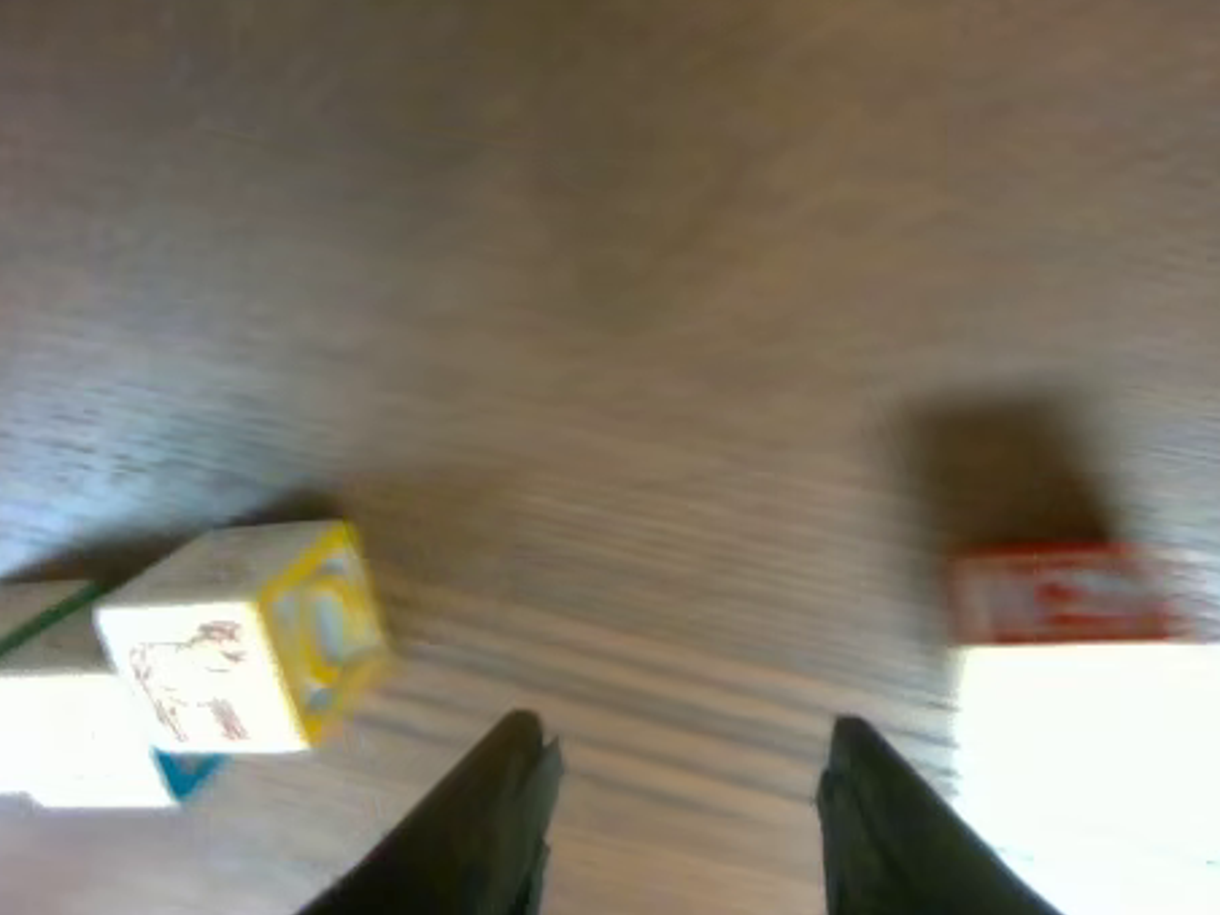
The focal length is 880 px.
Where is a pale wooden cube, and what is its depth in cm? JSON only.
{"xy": [74, 724], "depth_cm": 15.1}
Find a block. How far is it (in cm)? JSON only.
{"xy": [241, 630], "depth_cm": 13.8}
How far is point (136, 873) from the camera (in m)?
0.21
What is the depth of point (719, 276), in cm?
13.7
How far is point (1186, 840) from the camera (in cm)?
15.5
